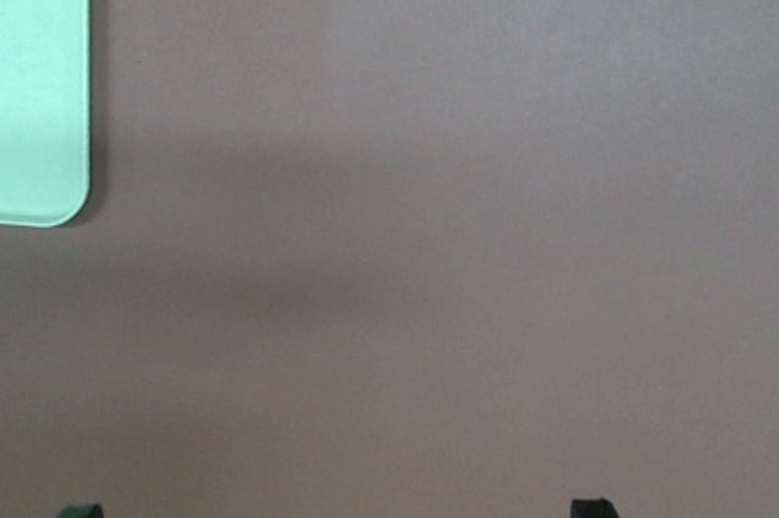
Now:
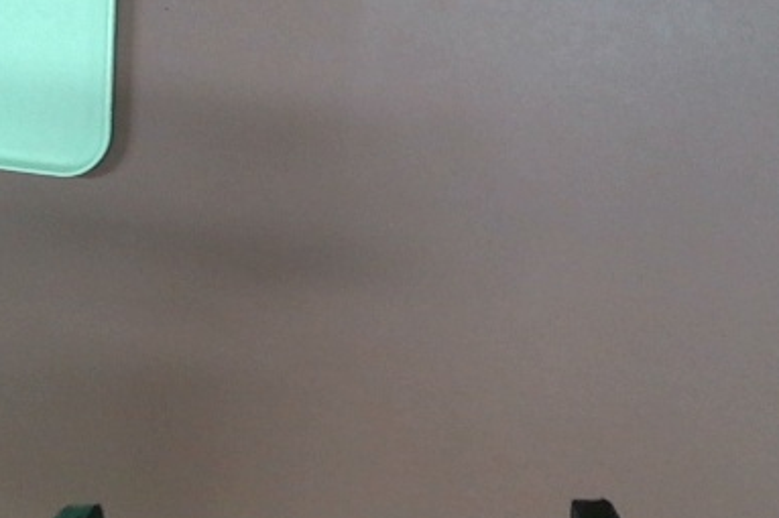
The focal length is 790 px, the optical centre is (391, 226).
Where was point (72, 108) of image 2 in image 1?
[51, 161]
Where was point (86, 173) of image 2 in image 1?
[66, 223]
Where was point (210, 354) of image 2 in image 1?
[195, 394]
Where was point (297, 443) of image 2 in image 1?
[284, 479]
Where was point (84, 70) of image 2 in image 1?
[61, 124]
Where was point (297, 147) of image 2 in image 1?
[270, 188]
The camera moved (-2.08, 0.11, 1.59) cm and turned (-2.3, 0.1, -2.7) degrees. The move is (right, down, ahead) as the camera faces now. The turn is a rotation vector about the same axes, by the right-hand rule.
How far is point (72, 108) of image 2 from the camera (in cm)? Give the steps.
In image 1: (51, 161)
Lens distortion: small
With the camera's turn undone = (51, 161) rotated by (2.3, -0.1, 2.7) degrees = (52, 113)
Shift in x = 52 − 72 = -20 px
Pixels from centre = 52 − 391 = -339 px
Depth = (focal length × move right − pixels from centre × move ahead) / shift = (790 × (-2.08) − (-339) × 1.59) / (-20) = (-1643.2 − (-539.01)) / (-20) = -1104.19 / (-20) = 55.2 cm
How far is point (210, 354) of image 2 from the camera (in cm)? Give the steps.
In image 1: (195, 394)
Lens distortion: small
With the camera's turn undone = (195, 394) rotated by (2.3, -0.1, 2.7) degrees = (188, 352)
Shift in x = 188 − 210 = -22 px
Pixels from centre = 188 − 391 = -203 px
Depth = (focal length × move right − pixels from centre × move ahead) / shift = (790 × (-2.08) − (-203) × 1.59) / (-22) = (-1643.2 − (-322.77)) / (-22) = -1320.43 / (-22) = 60.0 cm
